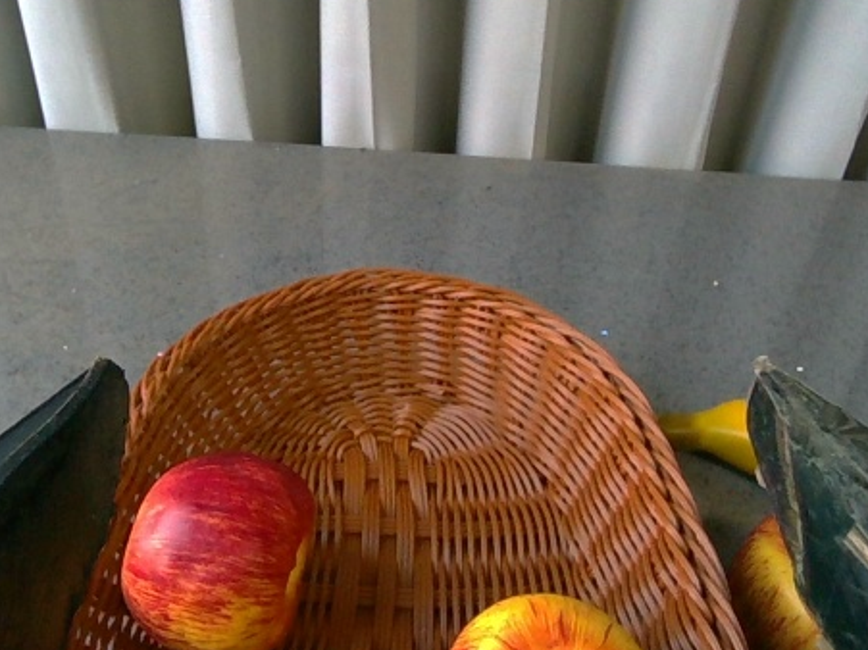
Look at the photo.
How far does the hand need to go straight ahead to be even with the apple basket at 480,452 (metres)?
0.197 metres
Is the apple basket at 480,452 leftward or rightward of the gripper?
right
